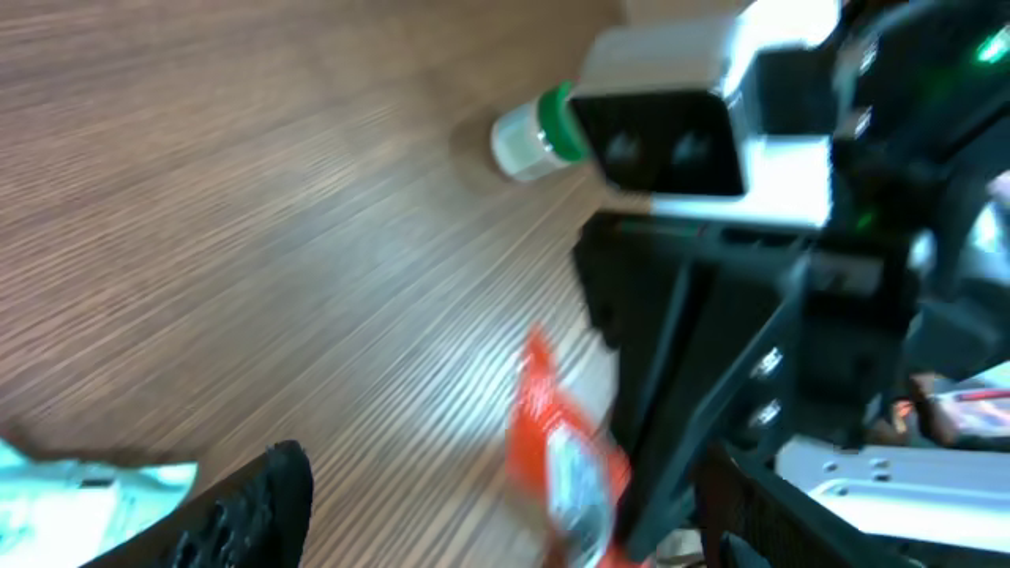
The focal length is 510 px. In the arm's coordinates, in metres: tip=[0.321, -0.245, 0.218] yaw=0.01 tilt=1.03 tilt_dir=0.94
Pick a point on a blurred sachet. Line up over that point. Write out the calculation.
Blurred sachet: pixel (564, 455)
Where the gripper would land: (171, 448)
Offset right in the picture ≈ 0.013 m
Offset up in the picture ≈ 0.002 m
Picture right, in the arm's axes = (cos(yaw), sin(yaw)) = (cos(0.01), sin(0.01)) = (1.000, 0.010)
Picture up, in the arm's axes = (-sin(yaw), cos(yaw)) = (-0.010, 1.000)
Move = offset right × picture right + offset up × picture up = 0.013 × (1.000, 0.010) + 0.002 × (-0.010, 1.000) = (0.013, 0.002) m
Target = tip + move = (0.321, -0.245) + (0.013, 0.002) = (0.334, -0.243) m
Length of the move = √(0.013² + 0.002²) = 0.013 m
Lined up before moving (within 0.02 m)? 0.013 < 0.02, so yes
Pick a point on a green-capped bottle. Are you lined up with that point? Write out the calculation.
Green-capped bottle: pixel (532, 133)
Where the gripper would land: (171, 448)
Offset right in the picture ≈ 0.213 m
Offset up in the picture ≈ 0.260 m
Picture right, in the arm's axes = (cos(yaw), sin(yaw)) = (cos(0.01), sin(0.01)) = (1.000, 0.010)
Picture up, in the arm's axes = (-sin(yaw), cos(yaw)) = (-0.010, 1.000)
Move = offset right × picture right + offset up × picture up = 0.213 × (1.000, 0.010) + 0.260 × (-0.010, 1.000) = (0.210, 0.262) m
Target = tip + move = (0.321, -0.245) + (0.210, 0.262) = (0.531, 0.017) m
Length of the move = √(0.210² + 0.262²) = 0.336 m
Lined up (within 0.02 m)? 0.336 ≥ 0.02, so no
